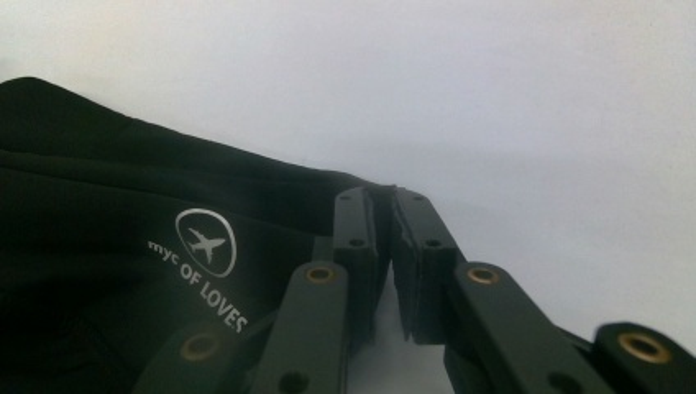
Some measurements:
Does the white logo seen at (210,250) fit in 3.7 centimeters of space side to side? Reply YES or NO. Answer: YES
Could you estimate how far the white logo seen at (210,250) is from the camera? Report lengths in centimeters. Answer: 11 centimeters
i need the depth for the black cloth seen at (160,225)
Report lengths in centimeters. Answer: 12 centimeters
